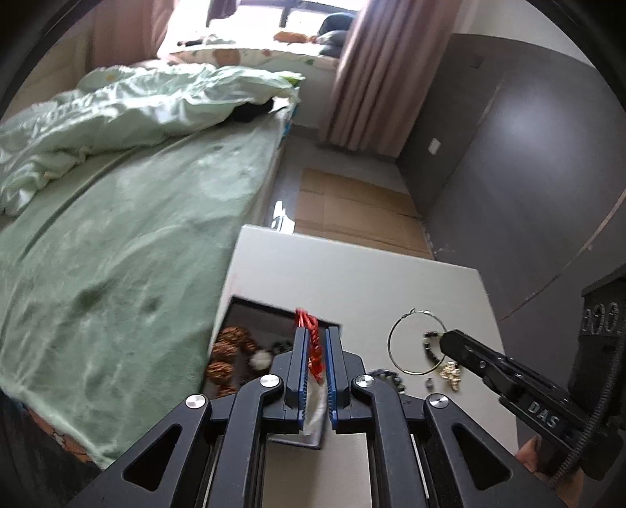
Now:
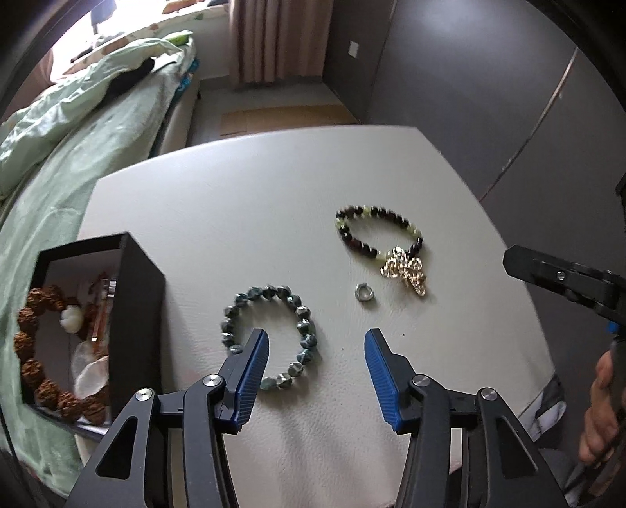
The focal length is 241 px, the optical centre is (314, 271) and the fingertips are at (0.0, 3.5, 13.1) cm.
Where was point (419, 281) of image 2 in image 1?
[456, 382]
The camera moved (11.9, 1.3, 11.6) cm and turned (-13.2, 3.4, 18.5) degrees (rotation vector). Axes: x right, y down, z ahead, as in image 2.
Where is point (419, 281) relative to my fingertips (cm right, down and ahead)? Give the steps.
Match in image 1: (456, 382)
Lens distortion: too large to triangulate
Depth by eye ≈ 16.9 cm
Right of the camera ≈ 7.9 cm
Down from the camera ≈ 0.7 cm
From the fingertips = (right, down, depth) − fingertips = (7.9, 0.7, 16.9) − (0.0, 3.5, 13.1) = (7.9, -2.8, 3.8) cm
Is that point where the fingertips would close? no
